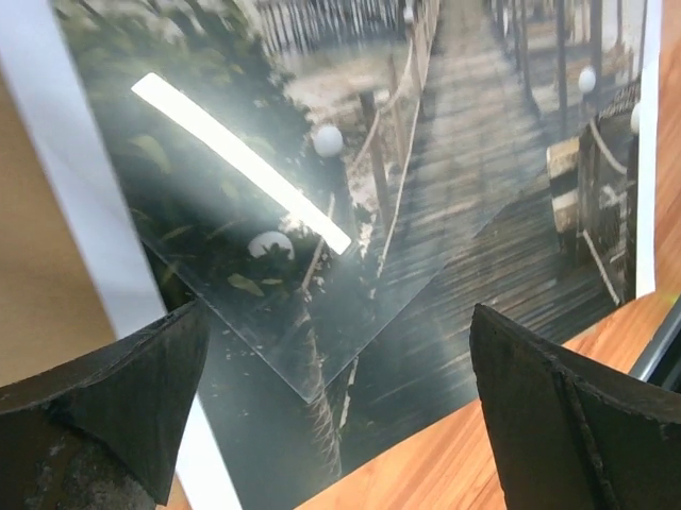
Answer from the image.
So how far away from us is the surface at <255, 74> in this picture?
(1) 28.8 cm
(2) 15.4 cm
2
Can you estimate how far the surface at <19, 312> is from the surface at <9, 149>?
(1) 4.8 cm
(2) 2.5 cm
1
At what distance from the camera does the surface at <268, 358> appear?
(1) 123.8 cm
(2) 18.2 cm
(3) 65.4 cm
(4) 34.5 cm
2
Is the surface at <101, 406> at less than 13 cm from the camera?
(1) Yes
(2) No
1
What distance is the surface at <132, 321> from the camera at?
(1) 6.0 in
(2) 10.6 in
1
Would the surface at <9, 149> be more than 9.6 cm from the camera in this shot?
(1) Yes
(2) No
1
